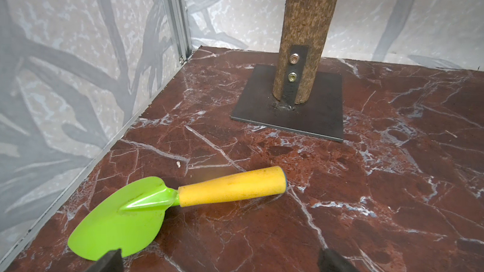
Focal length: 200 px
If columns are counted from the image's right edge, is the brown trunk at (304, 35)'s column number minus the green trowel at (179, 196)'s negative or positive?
negative
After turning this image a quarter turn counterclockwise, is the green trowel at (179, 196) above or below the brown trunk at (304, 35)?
below
